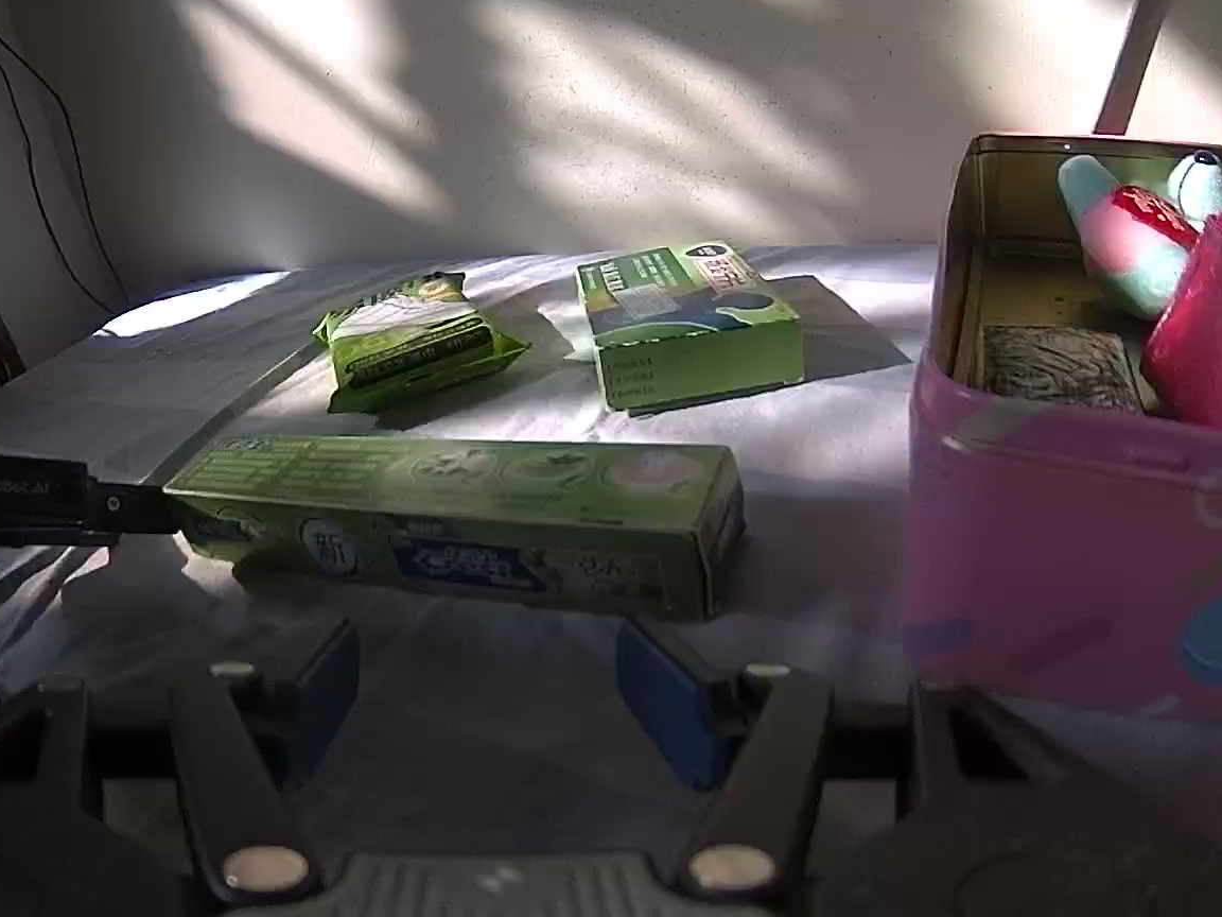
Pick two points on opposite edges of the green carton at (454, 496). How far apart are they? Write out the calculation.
Actual size ≈ 4.6 cm
Endpoints: (451, 593), (456, 441)
Apparent size = √((456 − 451)² + (593 − 441)²) = 152 px
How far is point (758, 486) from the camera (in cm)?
23.9
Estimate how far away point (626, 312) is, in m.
0.310
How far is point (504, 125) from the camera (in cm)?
50.2
